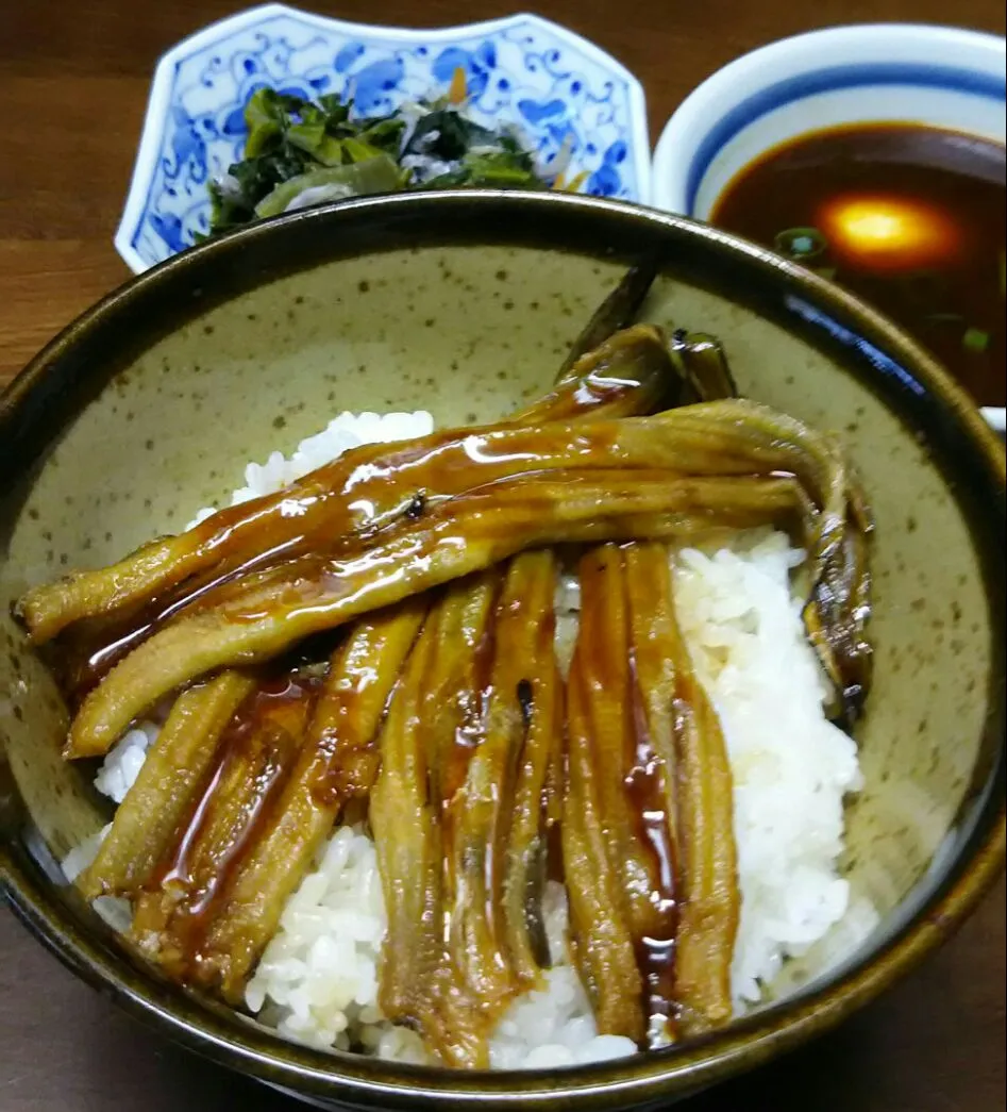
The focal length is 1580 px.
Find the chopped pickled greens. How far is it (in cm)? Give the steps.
Position in the image: (358, 155)
Edges: (212, 182), (558, 159)
Size in the image = √((558 − 212)² + (182 − 159)²) = 347 px
Actual size ≈ 7.6 cm
Depth = focal length × actual size ÷ size in the image = 1580 × 7.6 ÷ 347 = 34.6 cm
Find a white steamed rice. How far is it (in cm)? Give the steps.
Position in the image: (764, 774)
Edges: (114, 924), (825, 718)
Size in the image = √((825 − 114)² + (924 − 718)²) = 740 px
Actual size ≈ 11.5 cm
Depth = focal length × actual size ÷ size in the image = 1580 × 11.5 ÷ 740 = 24.6 cm
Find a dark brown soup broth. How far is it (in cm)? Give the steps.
Position in the image: (892, 230)
Edges: (770, 150), (1002, 305)
Size in the image = √((1002 − 770)² + (305 − 150)²) = 279 px
Actual size ≈ 6.0 cm
Depth = focal length × actual size ÷ size in the image = 1580 × 6.0 ÷ 279 = 34.0 cm
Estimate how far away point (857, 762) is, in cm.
25.6
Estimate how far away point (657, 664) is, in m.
0.24
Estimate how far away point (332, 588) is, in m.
0.24
